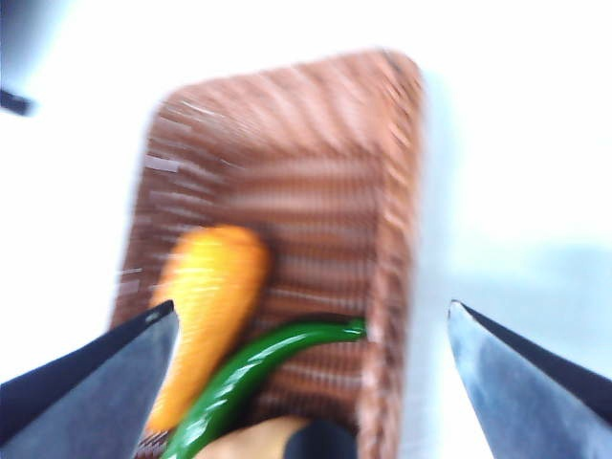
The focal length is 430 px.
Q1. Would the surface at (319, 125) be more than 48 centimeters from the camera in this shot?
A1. No.

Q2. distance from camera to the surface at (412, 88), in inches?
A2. About 7.9 inches.

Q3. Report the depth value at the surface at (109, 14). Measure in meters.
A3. The camera is 0.463 meters from the surface at (109, 14).

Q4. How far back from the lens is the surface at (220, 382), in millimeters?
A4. 83 millimeters.

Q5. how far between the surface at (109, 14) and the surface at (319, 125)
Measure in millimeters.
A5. They're about 343 millimeters apart.

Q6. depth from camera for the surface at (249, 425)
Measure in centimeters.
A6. Its depth is about 6.5 centimeters.

